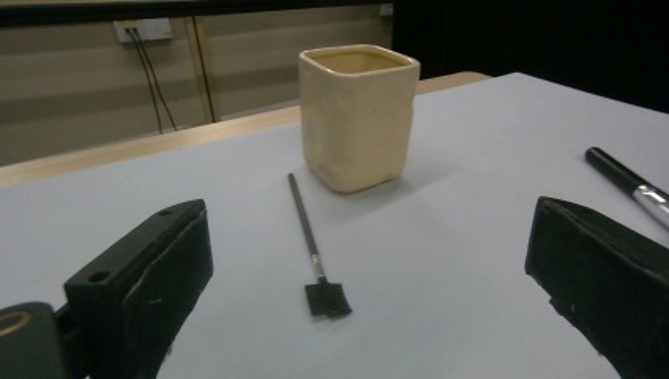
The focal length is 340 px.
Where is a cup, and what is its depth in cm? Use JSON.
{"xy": [358, 116], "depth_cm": 25.8}
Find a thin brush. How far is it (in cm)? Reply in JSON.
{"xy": [313, 247], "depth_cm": 25.1}
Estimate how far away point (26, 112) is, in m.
1.10
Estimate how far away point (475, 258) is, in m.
0.24
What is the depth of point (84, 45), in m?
1.10
